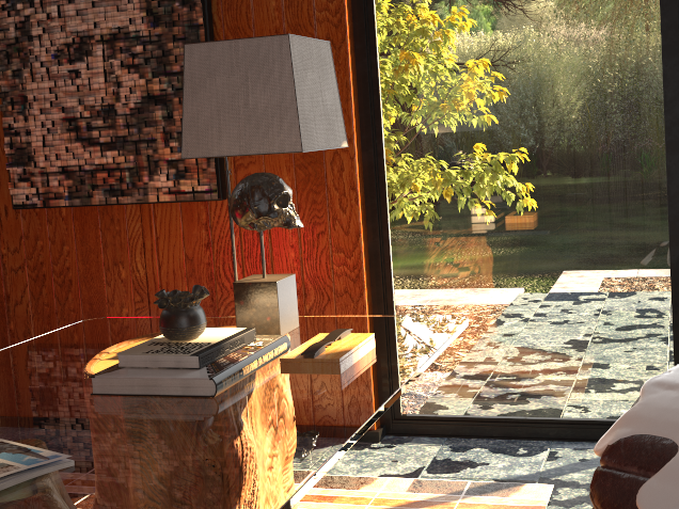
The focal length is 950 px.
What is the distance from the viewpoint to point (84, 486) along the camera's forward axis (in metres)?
1.46

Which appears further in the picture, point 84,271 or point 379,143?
point 84,271

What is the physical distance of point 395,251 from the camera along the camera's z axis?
135 inches

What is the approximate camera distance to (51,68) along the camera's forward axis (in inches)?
143

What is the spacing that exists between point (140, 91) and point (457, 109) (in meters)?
1.18

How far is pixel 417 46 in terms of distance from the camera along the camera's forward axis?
10.8 ft

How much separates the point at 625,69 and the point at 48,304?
7.88ft

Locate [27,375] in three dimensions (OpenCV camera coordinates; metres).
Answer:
(-0.70, 0.27, 2.20)

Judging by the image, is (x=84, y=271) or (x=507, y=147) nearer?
(x=507, y=147)

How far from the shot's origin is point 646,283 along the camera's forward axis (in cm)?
315

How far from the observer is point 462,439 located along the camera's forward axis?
11.2ft

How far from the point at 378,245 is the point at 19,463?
2.05m

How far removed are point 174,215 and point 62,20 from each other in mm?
838

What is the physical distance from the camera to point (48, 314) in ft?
12.8

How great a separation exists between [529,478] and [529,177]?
3.30 ft

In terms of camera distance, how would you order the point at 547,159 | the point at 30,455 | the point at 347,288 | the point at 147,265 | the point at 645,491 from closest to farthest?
the point at 30,455 → the point at 645,491 → the point at 547,159 → the point at 347,288 → the point at 147,265

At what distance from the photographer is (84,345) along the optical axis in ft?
8.11

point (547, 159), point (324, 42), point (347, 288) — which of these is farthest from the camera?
point (347, 288)

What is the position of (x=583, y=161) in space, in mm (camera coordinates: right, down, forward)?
(830, -316, 3163)

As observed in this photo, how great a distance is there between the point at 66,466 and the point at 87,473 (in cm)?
5

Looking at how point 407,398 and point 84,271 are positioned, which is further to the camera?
point 84,271

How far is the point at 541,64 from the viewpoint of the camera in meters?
3.16

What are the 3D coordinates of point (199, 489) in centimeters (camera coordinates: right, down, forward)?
(-20, 34, 140)
